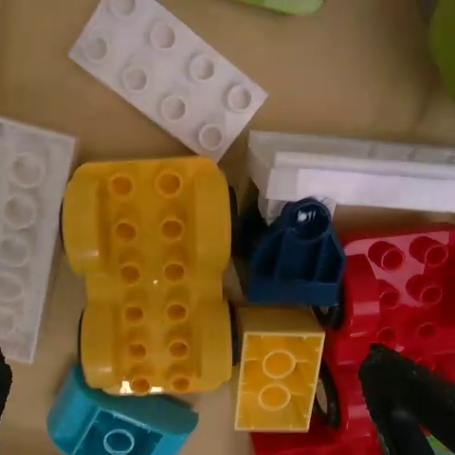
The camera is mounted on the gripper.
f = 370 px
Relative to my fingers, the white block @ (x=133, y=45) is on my left.
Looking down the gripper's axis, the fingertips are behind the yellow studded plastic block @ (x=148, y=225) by 5.3 cm.
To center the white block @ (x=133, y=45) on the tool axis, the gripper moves 1.7 cm left and 7.4 cm up.
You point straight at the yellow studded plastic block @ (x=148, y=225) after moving 1.2 cm left and 1.5 cm up.
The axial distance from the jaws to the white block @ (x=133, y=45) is 7.8 cm.
